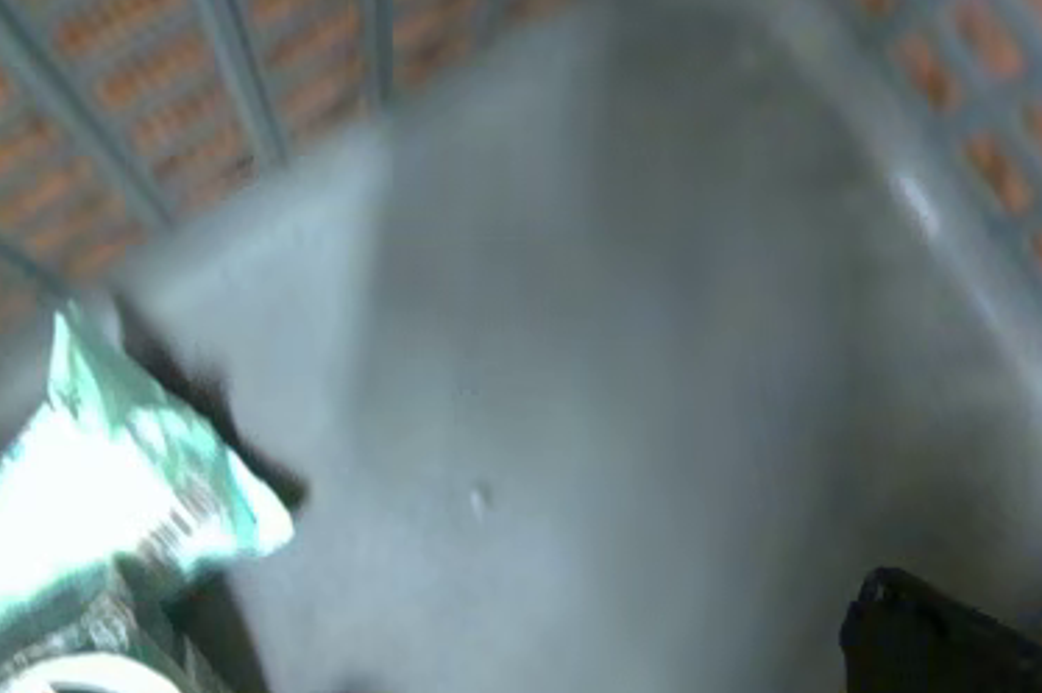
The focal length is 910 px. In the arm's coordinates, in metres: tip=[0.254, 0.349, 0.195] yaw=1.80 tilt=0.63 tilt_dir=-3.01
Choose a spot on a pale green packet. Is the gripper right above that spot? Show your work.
Pale green packet: pixel (118, 482)
Spot straight below the gripper: (354, 517)
Gap right in the picture ≈ -0.060 m
Gap up in the picture ≈ 0.010 m
Picture right, in the arm's axes = (cos(yaw), sin(yaw)) = (cos(1.80), sin(1.80)) = (-0.227, 0.974)
Picture up, in the arm's axes = (-sin(yaw), cos(yaw)) = (-0.974, -0.227)
Move = gap right × picture right + gap up × picture up = -0.060 × (-0.227, 0.974) + 0.010 × (-0.974, -0.227) = (0.004, -0.061) m
New position = tip + move = (0.254, 0.349) + (0.004, -0.061) = (0.258, 0.288) m
Length of the move = √(0.004² + (-0.061)²) = 0.061 m
Lined up (within 0.02 m)? 0.061 ≥ 0.02, so no
